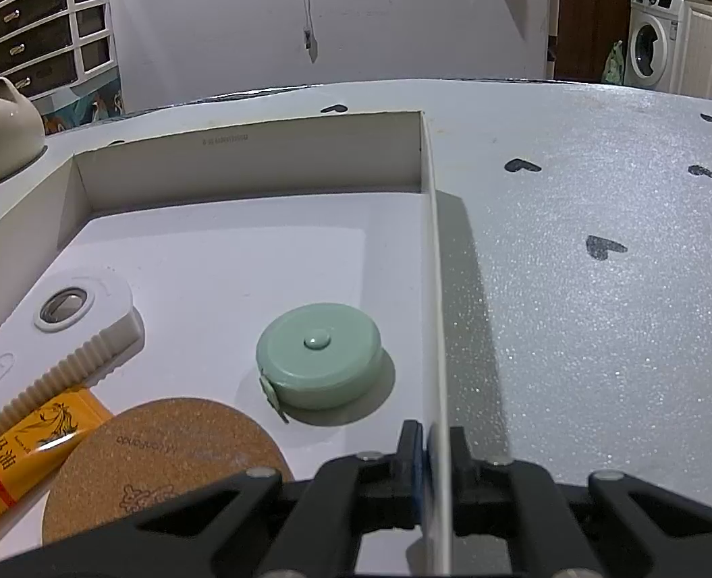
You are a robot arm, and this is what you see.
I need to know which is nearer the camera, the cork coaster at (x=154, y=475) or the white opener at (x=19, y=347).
The cork coaster
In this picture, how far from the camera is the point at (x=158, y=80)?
About 125.0 centimetres
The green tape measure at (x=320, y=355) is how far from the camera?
About 19.4 centimetres
